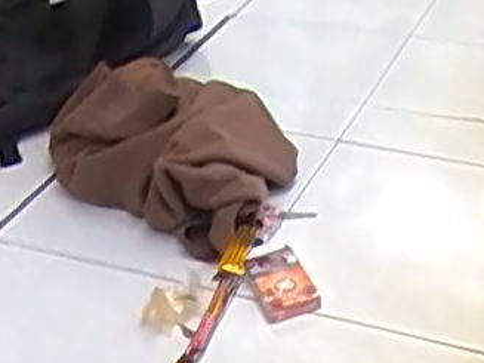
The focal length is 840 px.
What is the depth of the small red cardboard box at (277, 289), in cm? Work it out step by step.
Edges: (265, 253), (298, 316)
True span ≈ 7.2 cm
Span in the image = √((298 - 265)² + (316 - 253)²) = 71 px
Distance = focal length × true span / span in the image = 840 × 7.2 / 71 = 85.2 cm
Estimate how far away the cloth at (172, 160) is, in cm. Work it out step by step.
Edges: (80, 85), (289, 188)
True span ≈ 26.8 cm
Span in the image = √((289 - 80)² + (188 - 85)²) = 233 px
Distance = focal length × true span / span in the image = 840 × 26.8 / 233 = 96.6 cm
